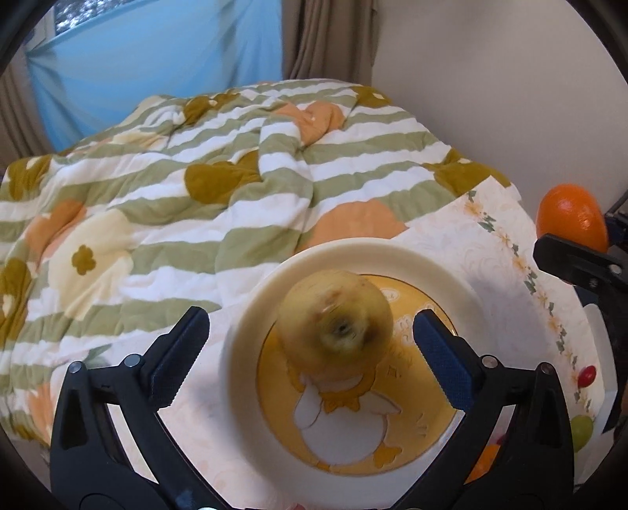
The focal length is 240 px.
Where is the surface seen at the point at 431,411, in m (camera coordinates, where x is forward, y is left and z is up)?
(0.132, -0.091, -0.131)

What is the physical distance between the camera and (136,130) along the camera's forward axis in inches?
23.35

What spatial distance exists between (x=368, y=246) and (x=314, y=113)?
2.078 feet

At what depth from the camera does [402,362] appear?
15.7 centimetres

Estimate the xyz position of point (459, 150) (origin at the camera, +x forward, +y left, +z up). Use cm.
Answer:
(77.7, -57.6, 35.2)

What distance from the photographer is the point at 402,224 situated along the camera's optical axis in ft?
1.355

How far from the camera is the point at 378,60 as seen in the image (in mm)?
930

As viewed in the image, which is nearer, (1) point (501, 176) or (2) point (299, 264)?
(2) point (299, 264)

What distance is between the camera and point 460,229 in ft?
0.819

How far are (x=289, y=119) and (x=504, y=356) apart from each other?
67.4cm

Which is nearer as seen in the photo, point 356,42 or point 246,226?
point 246,226

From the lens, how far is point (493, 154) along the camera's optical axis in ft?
2.092

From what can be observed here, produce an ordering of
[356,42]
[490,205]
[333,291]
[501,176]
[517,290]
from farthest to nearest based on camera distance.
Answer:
[356,42] → [501,176] → [490,205] → [517,290] → [333,291]

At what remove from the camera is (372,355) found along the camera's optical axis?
0.117 metres

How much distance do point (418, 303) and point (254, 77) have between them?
133.7 centimetres

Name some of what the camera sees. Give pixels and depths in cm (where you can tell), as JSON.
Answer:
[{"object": "yellow-brown pear", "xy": [336, 320], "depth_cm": 11.7}, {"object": "orange", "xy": [571, 218]}, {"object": "cream bowl", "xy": [251, 314], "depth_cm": 14.9}]

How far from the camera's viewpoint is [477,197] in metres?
0.276

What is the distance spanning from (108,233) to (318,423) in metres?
0.526
